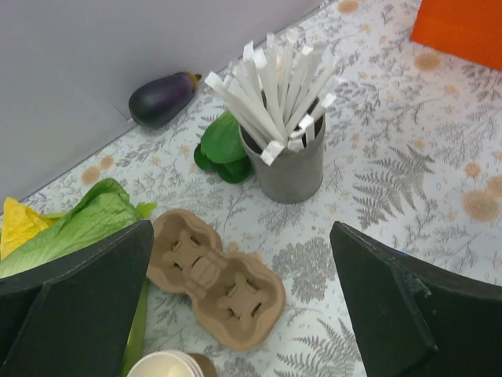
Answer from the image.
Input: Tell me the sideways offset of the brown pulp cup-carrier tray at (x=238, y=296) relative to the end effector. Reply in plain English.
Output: Estimate: 0.9 cm left.
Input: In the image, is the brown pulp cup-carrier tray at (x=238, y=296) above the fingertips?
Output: No.
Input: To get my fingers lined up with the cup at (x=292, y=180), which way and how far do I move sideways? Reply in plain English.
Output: My estimate is 6.5 cm right.
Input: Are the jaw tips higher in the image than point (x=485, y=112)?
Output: No.
